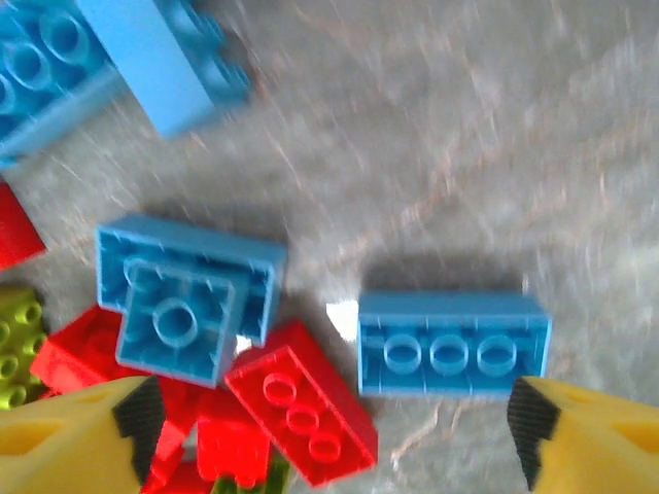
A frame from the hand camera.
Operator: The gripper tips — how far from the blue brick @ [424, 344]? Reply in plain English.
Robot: approx 5.9 cm
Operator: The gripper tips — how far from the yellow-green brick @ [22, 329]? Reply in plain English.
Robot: approx 15.6 cm
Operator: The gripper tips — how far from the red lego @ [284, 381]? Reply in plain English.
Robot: approx 6.2 cm
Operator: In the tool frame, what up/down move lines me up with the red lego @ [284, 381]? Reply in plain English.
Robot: The up/down move of the end effector in its own frame that lines it up with the red lego @ [284, 381] is 4.0 cm down.
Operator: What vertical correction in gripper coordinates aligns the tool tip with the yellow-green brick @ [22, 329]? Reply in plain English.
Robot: It's 3.6 cm down in the gripper's frame.
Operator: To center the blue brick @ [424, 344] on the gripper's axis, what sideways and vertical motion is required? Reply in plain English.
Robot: It's 3.2 cm right and 2.2 cm down in the gripper's frame.
